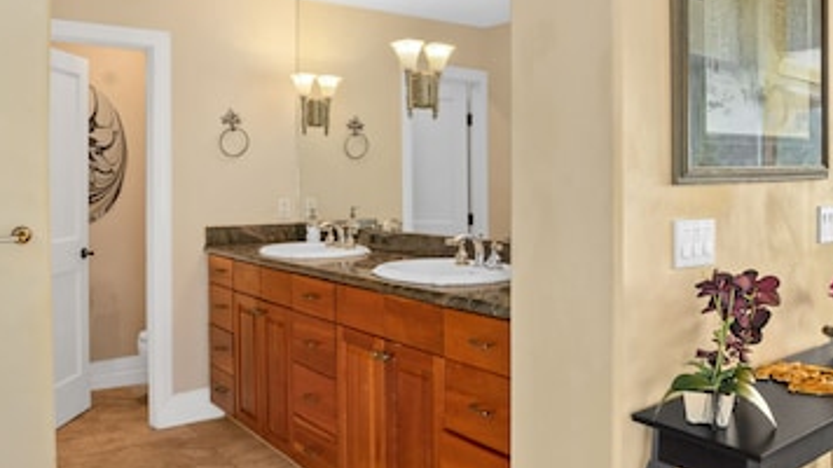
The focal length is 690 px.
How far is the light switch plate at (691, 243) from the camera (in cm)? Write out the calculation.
Endpoints: (694, 218), (694, 268)
Actual span: about 11.8 cm
Apparent span = 268 - 218 = 50 px
Depth = focal length * actual span / apparent span = 690 * 11.8 / 50 = 162.8 cm
